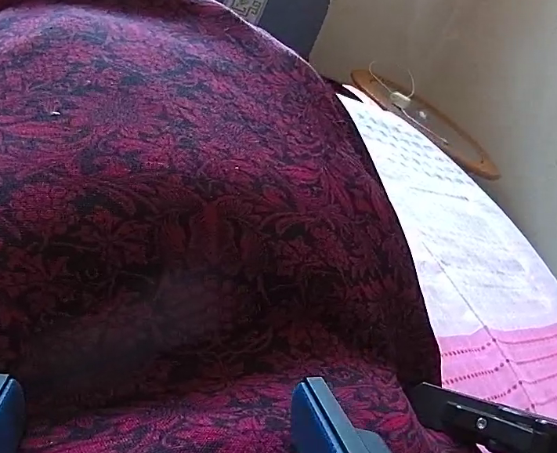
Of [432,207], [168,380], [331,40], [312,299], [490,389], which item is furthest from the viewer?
[331,40]

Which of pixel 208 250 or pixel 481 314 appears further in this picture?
pixel 481 314

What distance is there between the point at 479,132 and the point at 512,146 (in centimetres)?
16.1

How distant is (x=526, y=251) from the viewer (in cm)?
62.4

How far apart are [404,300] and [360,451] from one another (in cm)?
13.9

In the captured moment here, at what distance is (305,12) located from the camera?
1333mm

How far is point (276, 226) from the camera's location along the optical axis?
0.565 ft

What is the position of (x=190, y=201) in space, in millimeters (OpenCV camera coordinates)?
(-28, -8, 153)

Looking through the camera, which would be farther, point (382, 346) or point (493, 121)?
point (493, 121)

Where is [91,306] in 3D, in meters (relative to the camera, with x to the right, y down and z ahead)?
(-0.054, 0.024, 0.131)

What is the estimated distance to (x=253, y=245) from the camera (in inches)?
6.50

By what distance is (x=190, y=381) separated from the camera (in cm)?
14.4

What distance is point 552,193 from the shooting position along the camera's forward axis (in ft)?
4.808

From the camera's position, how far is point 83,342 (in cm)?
12.7

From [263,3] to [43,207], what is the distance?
1.281 m

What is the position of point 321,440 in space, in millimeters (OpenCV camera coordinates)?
(11, 45, 96)

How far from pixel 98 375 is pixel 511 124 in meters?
1.787

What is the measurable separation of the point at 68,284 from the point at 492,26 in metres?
1.932

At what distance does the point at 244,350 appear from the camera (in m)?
0.158

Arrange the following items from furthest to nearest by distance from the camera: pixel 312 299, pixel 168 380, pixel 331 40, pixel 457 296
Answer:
pixel 331 40, pixel 457 296, pixel 312 299, pixel 168 380

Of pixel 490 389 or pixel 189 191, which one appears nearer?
pixel 189 191

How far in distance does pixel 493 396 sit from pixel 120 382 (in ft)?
0.980

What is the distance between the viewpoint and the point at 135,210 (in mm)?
142
